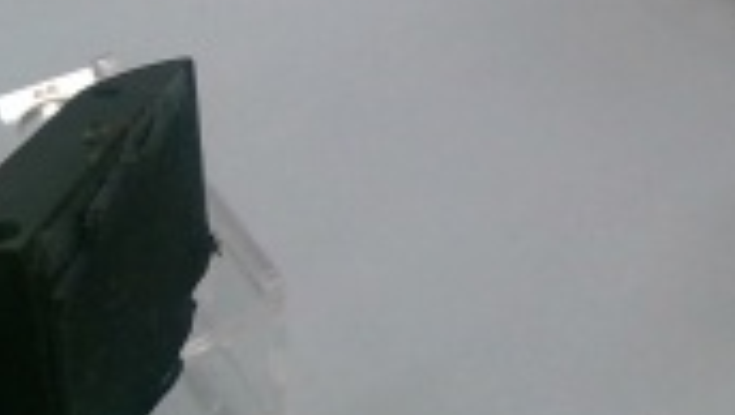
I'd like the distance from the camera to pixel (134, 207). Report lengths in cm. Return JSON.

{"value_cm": 8}

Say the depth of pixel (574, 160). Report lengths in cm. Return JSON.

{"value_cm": 31}

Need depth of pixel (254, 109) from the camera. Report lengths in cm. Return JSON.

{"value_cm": 31}

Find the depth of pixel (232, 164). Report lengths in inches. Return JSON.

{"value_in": 12}

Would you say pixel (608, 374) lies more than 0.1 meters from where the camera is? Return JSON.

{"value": true}

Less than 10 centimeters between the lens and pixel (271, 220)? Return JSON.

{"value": false}

